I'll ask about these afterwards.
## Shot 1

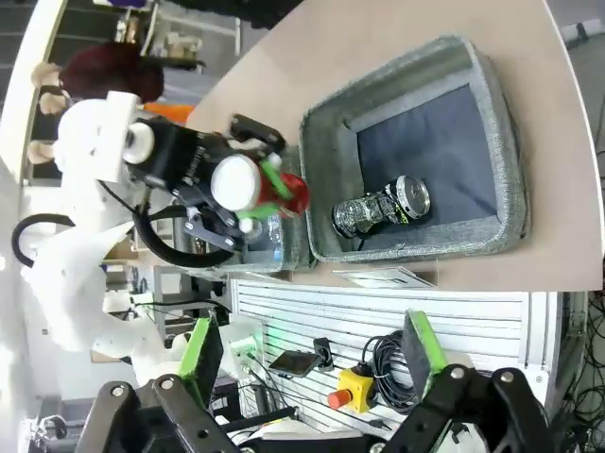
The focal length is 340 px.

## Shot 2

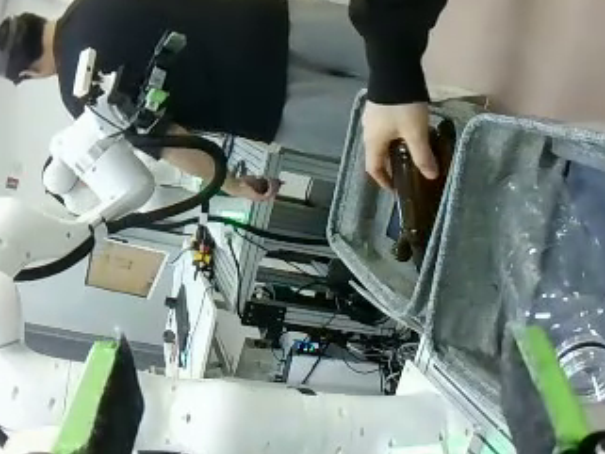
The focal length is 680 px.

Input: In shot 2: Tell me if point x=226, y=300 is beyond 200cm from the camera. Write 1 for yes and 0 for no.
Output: 1
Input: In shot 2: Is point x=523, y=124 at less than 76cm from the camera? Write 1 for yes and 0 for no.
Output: 1
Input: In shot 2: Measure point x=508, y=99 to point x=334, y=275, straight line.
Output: 189.8cm
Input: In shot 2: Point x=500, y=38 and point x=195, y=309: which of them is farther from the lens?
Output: point x=195, y=309
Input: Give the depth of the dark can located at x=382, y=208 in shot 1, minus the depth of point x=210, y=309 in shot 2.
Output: -206.6cm
